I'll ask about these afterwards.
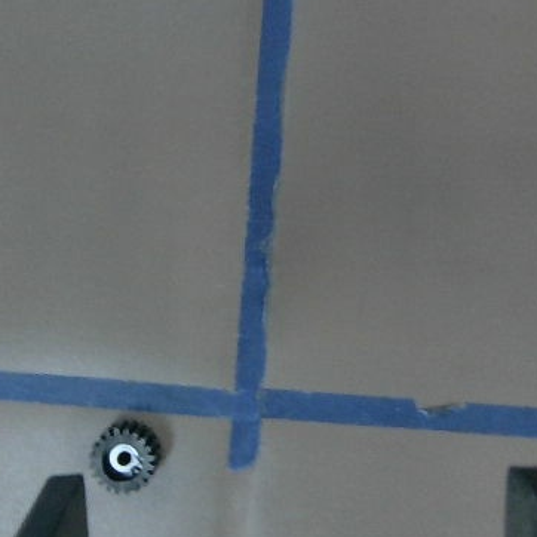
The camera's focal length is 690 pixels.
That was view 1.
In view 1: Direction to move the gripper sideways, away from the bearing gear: right.
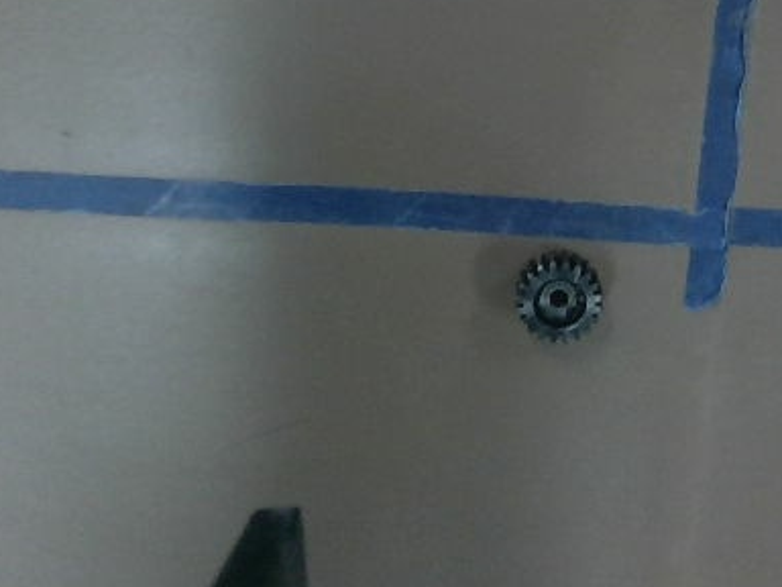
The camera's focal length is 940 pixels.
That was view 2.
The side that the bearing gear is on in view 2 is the right.
